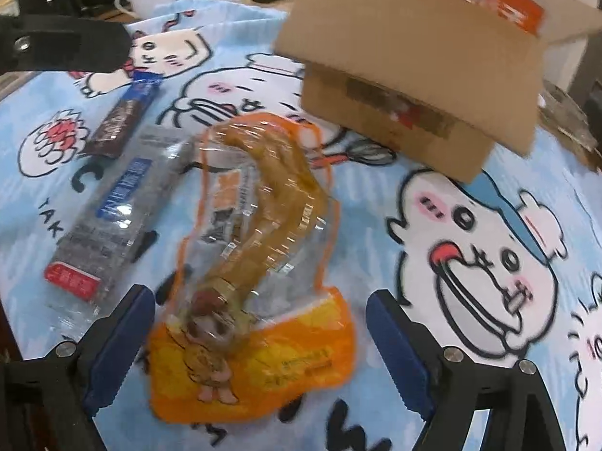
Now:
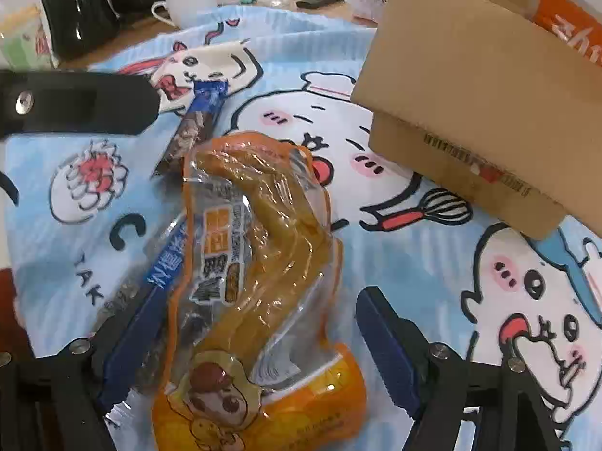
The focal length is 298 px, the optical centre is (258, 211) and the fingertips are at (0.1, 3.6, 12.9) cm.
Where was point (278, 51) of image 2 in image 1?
[227, 36]
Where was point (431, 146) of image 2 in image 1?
[353, 100]
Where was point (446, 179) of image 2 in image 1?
[369, 128]
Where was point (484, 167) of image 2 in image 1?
[402, 113]
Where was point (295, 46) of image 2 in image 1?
[243, 32]
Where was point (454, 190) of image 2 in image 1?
[377, 139]
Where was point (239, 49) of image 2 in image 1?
[193, 35]
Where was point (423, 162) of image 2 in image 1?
[347, 115]
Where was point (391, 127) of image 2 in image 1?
[317, 85]
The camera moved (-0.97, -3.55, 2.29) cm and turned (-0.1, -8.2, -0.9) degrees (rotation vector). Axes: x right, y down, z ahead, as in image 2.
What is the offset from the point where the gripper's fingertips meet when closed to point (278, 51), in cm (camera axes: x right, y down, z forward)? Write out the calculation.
Match in image 1: (227, 36)
Lens distortion: too large to triangulate
Depth by eye: about 27.7 cm
Right of the camera: about 2.2 cm
Down from the camera: about -16.7 cm
From the fingertips = (right, down, depth) - fingertips = (2.2, -16.7, 27.7) - (0.1, 3.6, 12.9) = (2.1, -20.3, 14.8) cm
Between the fingers? no
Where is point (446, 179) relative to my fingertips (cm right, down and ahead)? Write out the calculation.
Match in image 1: (369, 128)
Lens distortion: large, but it mostly cancels out here
Without the rotation = (369, 128) rotated by (0.1, 8.2, 0.9) degrees = (422, 124)
Shift in y = 124 - 179 = -55 px
Pixels from centre = 124 - 211 = -87 px
Depth = (focal length * move down - pixels from centre * move ahead) / shift = (298 * (-3.55) - (-87) * 2.29) / (-55) = (-1057.9 - (-199.23)) / (-55) = -858.67 / (-55) = 15.6 cm
Right of the camera: about 11.6 cm
Down from the camera: about -2.0 cm
From the fingertips = (right, down, depth) - fingertips = (11.6, -2.0, 15.6) - (0.1, 3.6, 12.9) = (11.5, -5.6, 2.7) cm
Between the fingers? no
